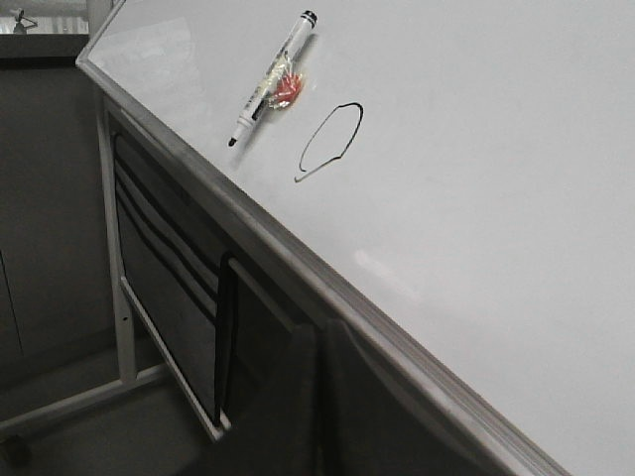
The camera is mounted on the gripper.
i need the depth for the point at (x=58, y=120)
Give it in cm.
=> 97.9 cm.
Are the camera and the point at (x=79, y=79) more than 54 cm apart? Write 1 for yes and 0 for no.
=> 1
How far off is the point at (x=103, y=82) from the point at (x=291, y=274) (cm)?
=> 48.6 cm.
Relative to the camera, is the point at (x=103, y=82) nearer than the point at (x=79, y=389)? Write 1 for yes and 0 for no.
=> 1
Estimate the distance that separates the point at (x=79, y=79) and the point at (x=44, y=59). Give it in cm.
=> 7.0 cm.
